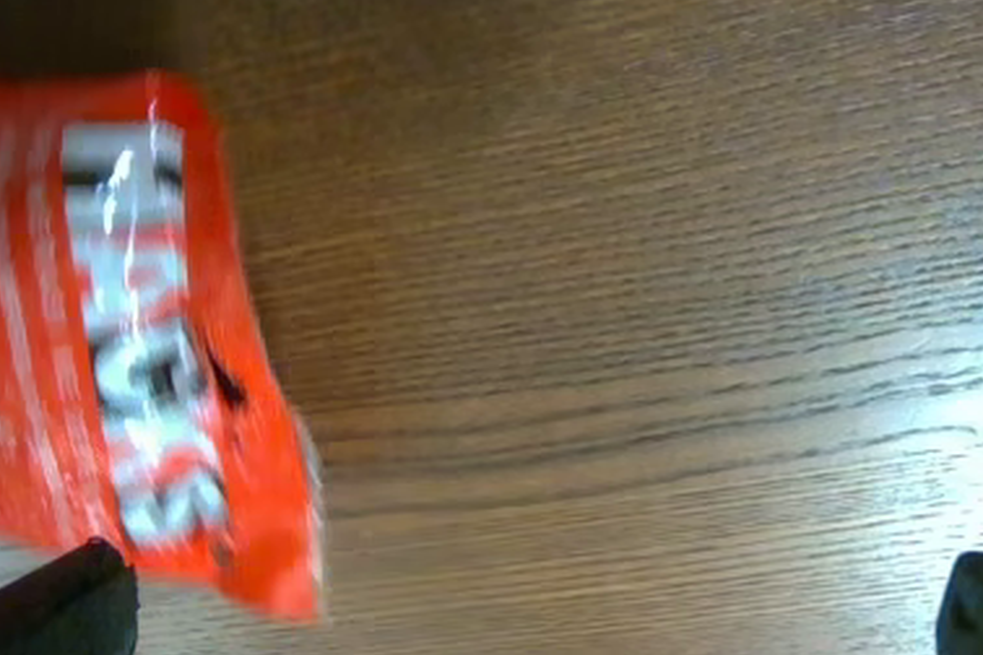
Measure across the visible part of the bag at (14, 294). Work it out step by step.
True size ~ 8.8 cm
Opposite edges: (0, 534), (28, 85)
Apparent size = sqrt((28 - 0)**2 + (534 - 85)**2) = 450 px
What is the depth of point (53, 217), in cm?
14.1
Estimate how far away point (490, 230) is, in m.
0.173
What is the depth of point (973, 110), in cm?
15.8
